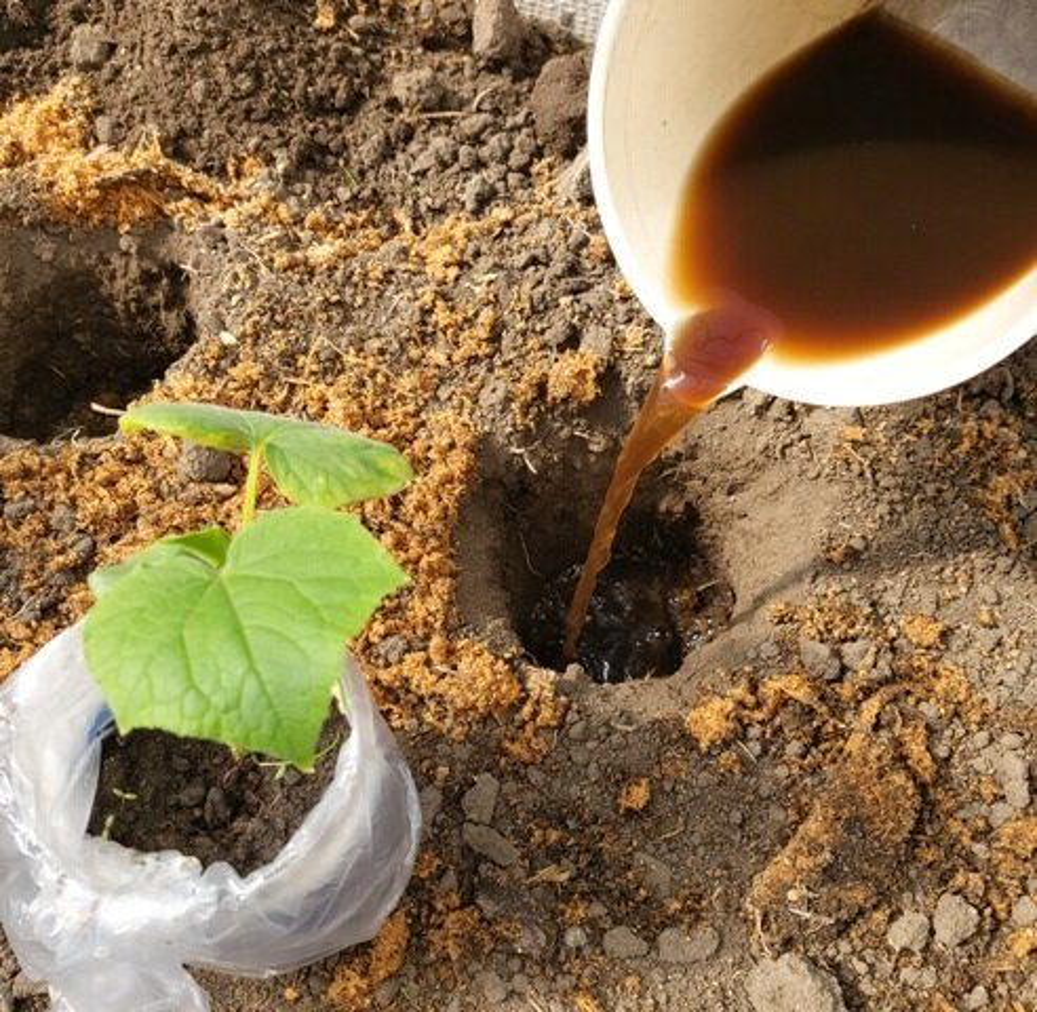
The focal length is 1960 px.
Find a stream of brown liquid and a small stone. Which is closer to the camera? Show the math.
Stream of brown liquid: at (664, 418), depth: about 68.6 cm
Small stone: at (561, 104), depth: about 80.9 cm
Compare the depths: 68.6 < 80.9
Answer: stream of brown liquid
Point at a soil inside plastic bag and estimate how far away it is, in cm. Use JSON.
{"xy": [205, 798], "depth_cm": 67.1}
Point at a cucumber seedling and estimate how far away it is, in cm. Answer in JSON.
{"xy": [245, 589], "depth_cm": 54.8}
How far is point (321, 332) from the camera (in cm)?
75.9
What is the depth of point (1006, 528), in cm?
74.1
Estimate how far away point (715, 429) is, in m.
0.777
